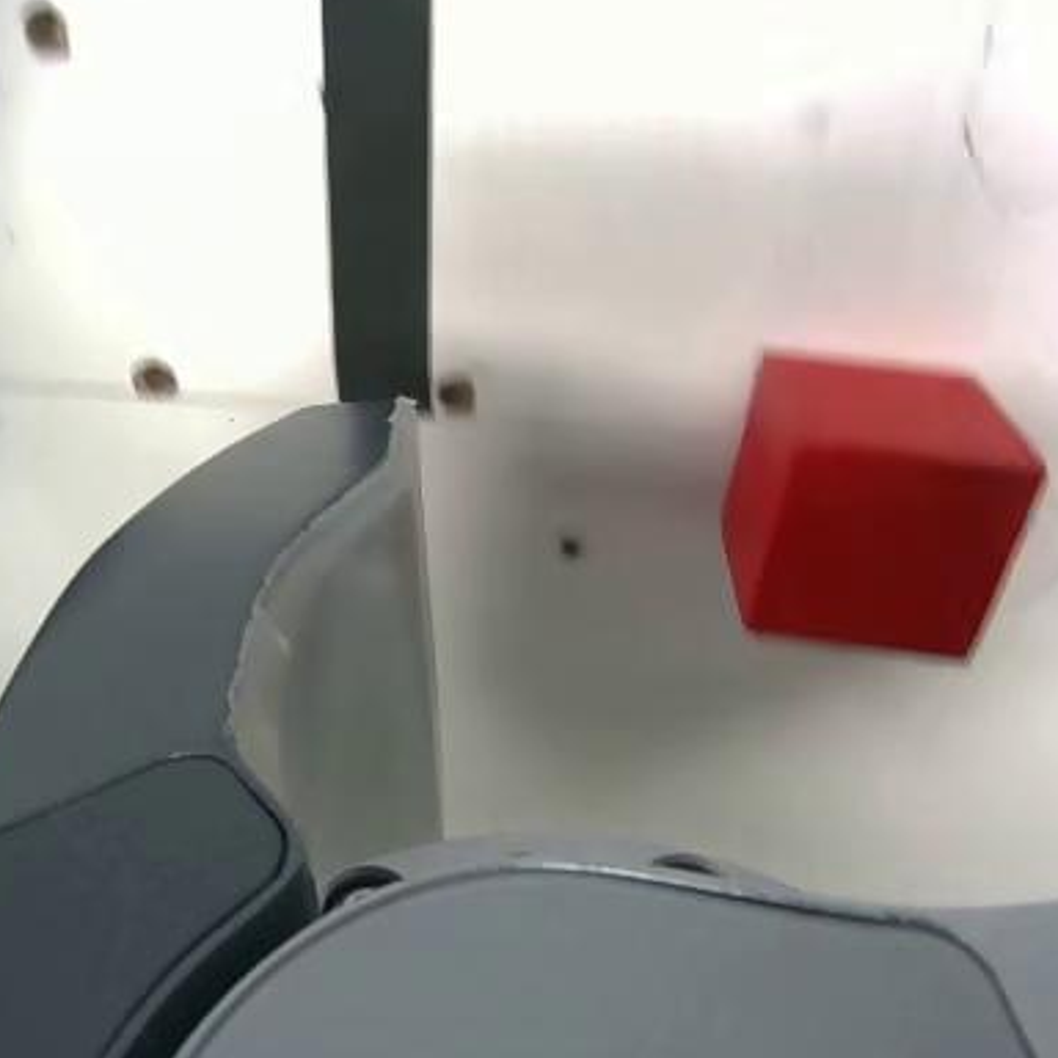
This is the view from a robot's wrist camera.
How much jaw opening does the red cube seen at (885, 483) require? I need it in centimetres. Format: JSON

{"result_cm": 5.1}

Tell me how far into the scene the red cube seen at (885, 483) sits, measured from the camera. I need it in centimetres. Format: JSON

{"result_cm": 17.1}

